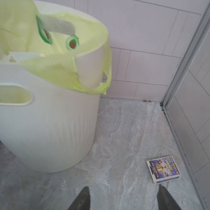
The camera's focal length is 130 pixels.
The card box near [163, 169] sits 37.5cm from the camera.
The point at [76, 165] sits 38.5cm from the camera.
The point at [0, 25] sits 32.9cm from the camera.
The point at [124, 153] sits 41.8cm from the camera.
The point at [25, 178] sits 35.6cm from the camera.
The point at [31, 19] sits 35.7cm from the camera.
